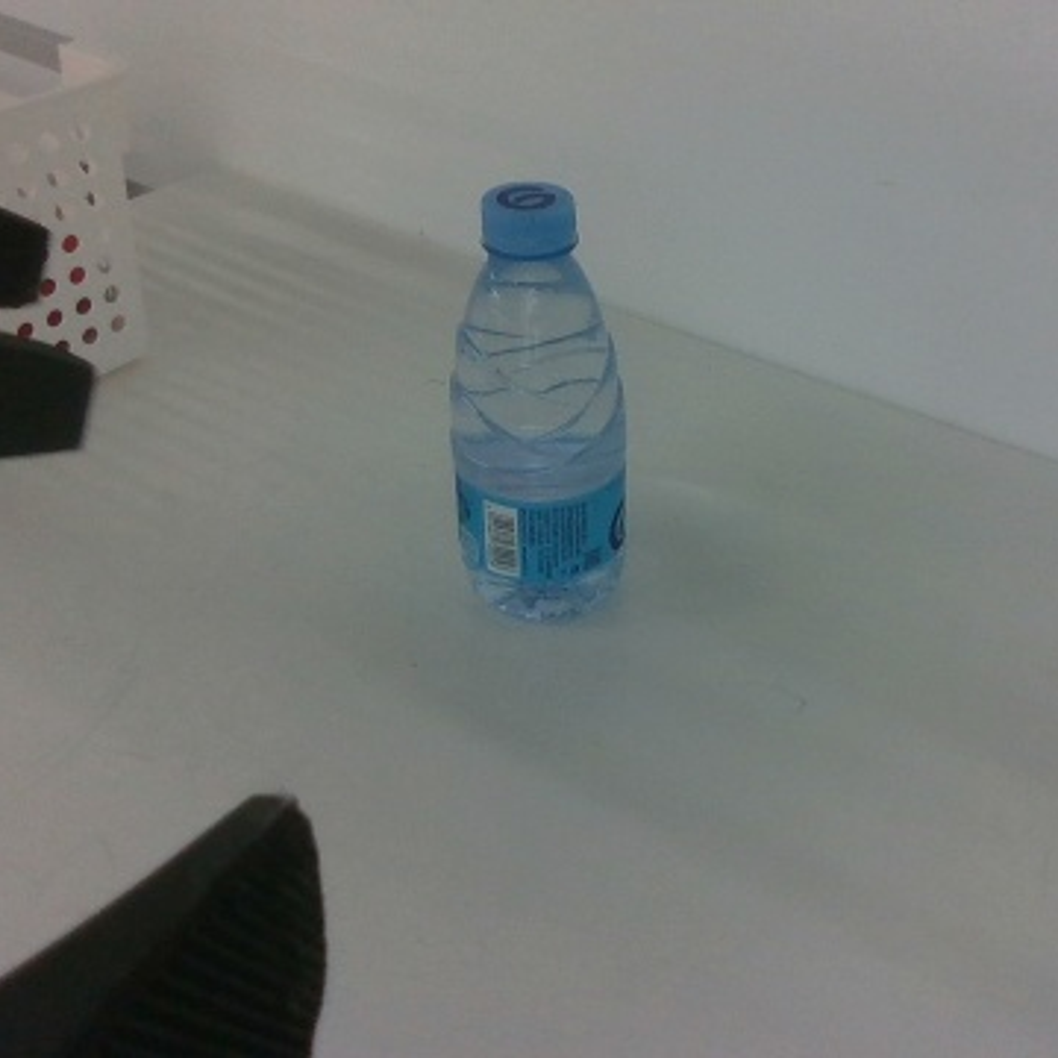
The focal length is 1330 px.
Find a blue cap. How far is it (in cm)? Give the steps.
Pixel: (524, 207)
Edges: (483, 220), (574, 220)
Span in pixels = 574 - 483 = 91 px
Real span ≈ 3.0 cm
Depth = focal length * real span / span in pixels = 1330 * 3.0 / 91 = 43.8 cm
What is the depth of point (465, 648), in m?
0.515
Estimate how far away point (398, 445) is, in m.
0.626
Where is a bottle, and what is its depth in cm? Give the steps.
Pixel: (539, 407)
Edges: (454, 406), (622, 398)
Span in pixels = sqrt((622 - 454)^2 + (406 - 398)^2) = 168 px
Real span ≈ 6.0 cm
Depth = focal length * real span / span in pixels = 1330 * 6.0 / 168 = 47.5 cm
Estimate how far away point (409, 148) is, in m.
0.794
